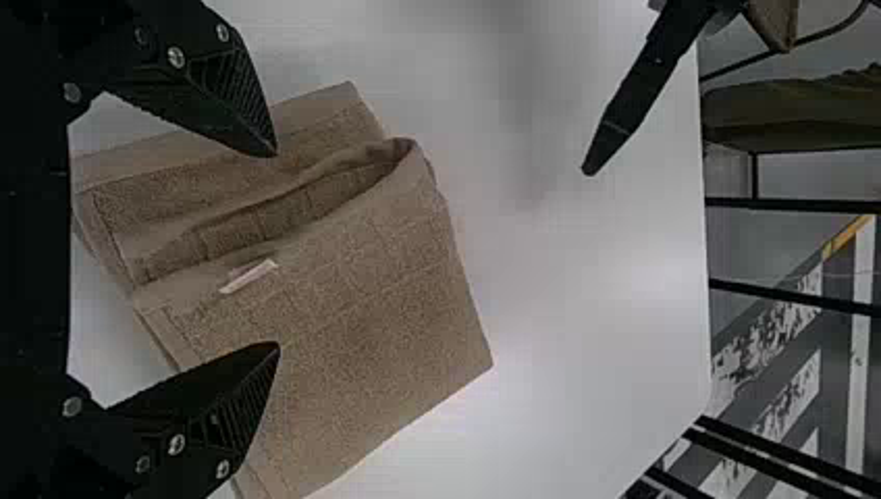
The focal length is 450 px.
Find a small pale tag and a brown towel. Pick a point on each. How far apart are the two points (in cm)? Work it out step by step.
Small pale tag: at (260, 271), depth ≈ 24.2 cm
Brown towel: at (306, 263), depth ≈ 25.5 cm
Gap across the image ≈ 2.1 cm
Depth gap = 25.5 − 24.2 = 1.3 cm
Straight-line distance = √(gap across the image² + depth gap²) = √(2.1² + 1.3²) = 2.5 cm
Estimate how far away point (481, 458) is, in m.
0.40
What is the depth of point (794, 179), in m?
2.97
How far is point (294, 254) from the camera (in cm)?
24.9
